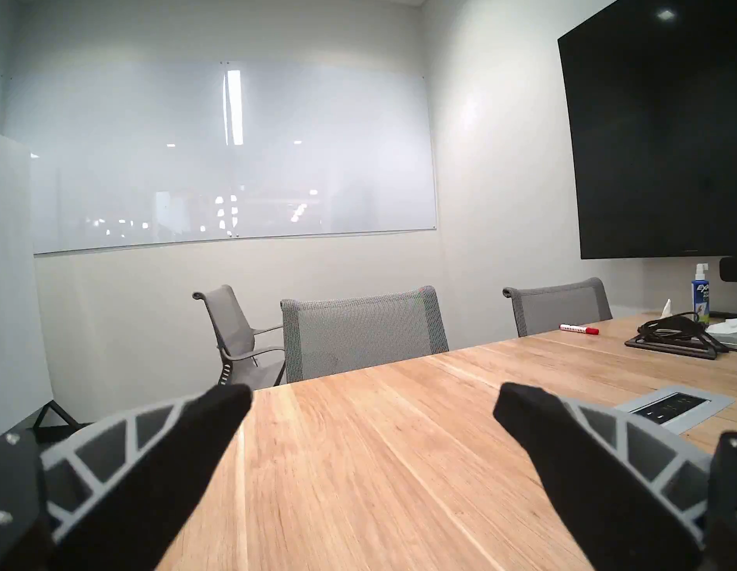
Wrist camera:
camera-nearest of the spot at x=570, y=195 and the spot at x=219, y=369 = The spot at x=570, y=195.
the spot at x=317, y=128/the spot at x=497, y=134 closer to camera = The spot at x=497, y=134.
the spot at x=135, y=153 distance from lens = 231 centimeters.
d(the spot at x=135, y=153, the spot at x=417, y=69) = 214 centimeters.
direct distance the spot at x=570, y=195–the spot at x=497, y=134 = 67 centimeters.
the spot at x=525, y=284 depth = 207 centimeters.
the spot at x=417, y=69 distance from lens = 285 centimeters.
